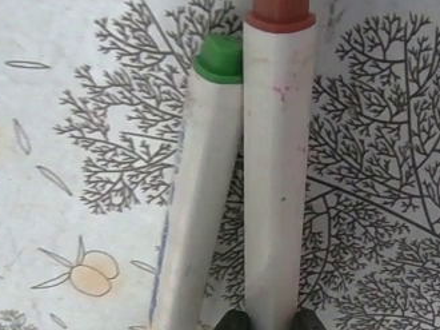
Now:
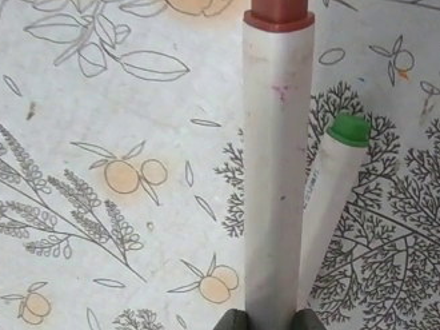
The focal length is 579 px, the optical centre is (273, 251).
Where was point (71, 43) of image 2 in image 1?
out of view
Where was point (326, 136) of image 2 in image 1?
[192, 71]
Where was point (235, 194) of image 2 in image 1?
[90, 159]
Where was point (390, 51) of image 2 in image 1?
out of view
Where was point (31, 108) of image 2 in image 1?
out of view
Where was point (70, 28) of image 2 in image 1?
out of view
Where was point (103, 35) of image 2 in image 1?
out of view
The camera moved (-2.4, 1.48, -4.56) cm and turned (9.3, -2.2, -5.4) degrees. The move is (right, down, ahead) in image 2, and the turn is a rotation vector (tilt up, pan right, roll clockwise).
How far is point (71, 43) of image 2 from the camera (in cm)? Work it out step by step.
In image 1: out of view, so can't triangulate
Estimated depth ≈ 17.0 cm
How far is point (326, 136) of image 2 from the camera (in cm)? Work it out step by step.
In image 1: (192, 71)
Lens distortion: small
Corrected for the turn = (192, 71) rotated by (-9.3, 2.2, 5.4) degrees = (229, 165)
Disparity in x = 229 - 326 = -97 px
Pixels from centre = 229 - 273 = -44 px
Depth = (focal length * move right - pixels from centre * move ahead) / disparity = (579 * (-2.4) - (-44) * (-4.56)) / (-97) = (-1389.6 - 200.64) / (-97) = -1590.24 / (-97) = 16.4 cm
